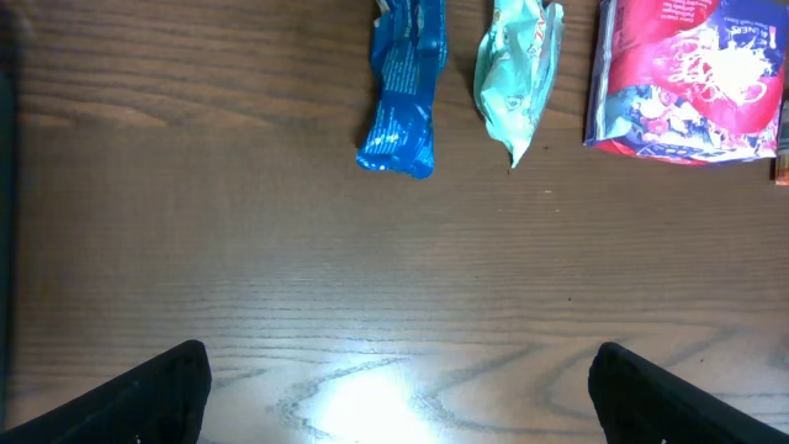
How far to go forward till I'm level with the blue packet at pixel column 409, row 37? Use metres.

0.234 meters

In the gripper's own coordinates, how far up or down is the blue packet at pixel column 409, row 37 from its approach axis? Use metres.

0.066 meters up

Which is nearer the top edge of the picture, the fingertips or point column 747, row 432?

the fingertips

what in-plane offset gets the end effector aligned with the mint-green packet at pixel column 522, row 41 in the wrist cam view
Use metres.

0.087 meters to the right; 0.064 meters up

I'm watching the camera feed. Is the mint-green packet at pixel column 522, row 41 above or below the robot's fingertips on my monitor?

above

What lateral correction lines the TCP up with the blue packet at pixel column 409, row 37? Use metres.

0.008 meters to the right

